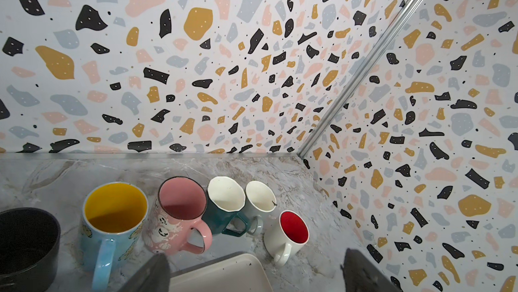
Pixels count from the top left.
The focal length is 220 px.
If a lamp at the camera lit two equally pale objects, which would get less light, the white mug at column 285, row 239 or the black mug at column 11, row 246?
The white mug
Should a gripper that must stay clear of the black mug at column 11, row 246 avoid moving right from the white mug at column 285, row 239, as seen by the camera?
No
Which object has less sideways clearance from the picture's left border, the blue mug at column 115, row 205 or the white mug at column 285, row 239?
The blue mug
Sweeping the blue mug at column 115, row 205 closer to the black mug at column 11, row 246: fingers go on which side of the blue mug at column 115, row 205, right or left, in the camera view?
Right
